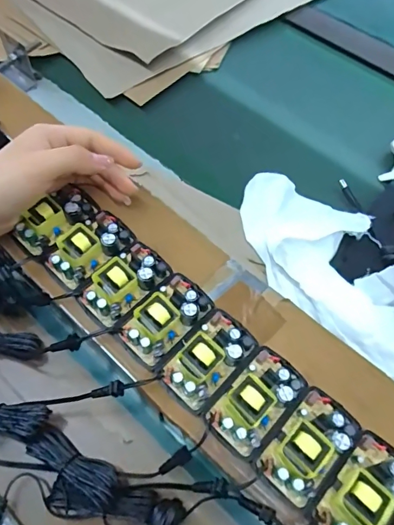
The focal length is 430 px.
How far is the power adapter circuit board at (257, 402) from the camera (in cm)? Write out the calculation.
Edges: (290, 364), (225, 441)
Physical span ≈ 6.7 cm
Span in the image = sqrt((290 - 225)^2 + (441 - 364)^2) = 101 px
Distance = focal length * physical span / span in the image = 430 * 6.7 / 101 = 28.5 cm
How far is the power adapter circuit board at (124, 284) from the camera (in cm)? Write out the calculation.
Edges: (88, 311), (155, 252)
Physical span ≈ 6.8 cm
Span in the image = sqrt((155 - 88)^2 + (311 - 252)^2) = 89 px
Distance = focal length * physical span / span in the image = 430 * 6.8 / 89 = 32.9 cm
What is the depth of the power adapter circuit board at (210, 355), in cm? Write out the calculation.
Edges: (239, 323), (177, 396)
Physical span ≈ 6.7 cm
Span in the image = sqrt((239 - 177)^2 + (396 - 323)^2) = 96 px
Distance = focal length * physical span / span in the image = 430 * 6.7 / 96 = 30.0 cm
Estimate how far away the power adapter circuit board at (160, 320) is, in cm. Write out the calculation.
Edges: (131, 350), (197, 285)
Physical span ≈ 6.8 cm
Span in the image = sqrt((197 - 131)^2 + (350 - 285)^2) = 93 px
Distance = focal length * physical span / span in the image = 430 * 6.8 / 93 = 31.4 cm
